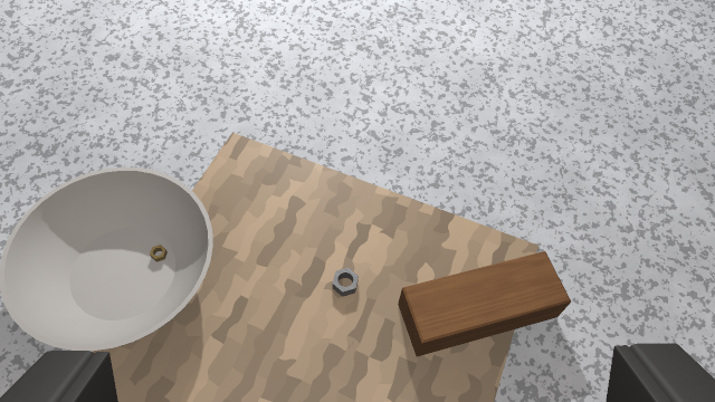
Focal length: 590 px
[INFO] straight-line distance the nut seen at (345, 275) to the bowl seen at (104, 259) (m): 0.165
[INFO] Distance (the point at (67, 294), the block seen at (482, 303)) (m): 0.269
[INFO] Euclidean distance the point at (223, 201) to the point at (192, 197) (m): 0.042
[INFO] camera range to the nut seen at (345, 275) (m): 0.403
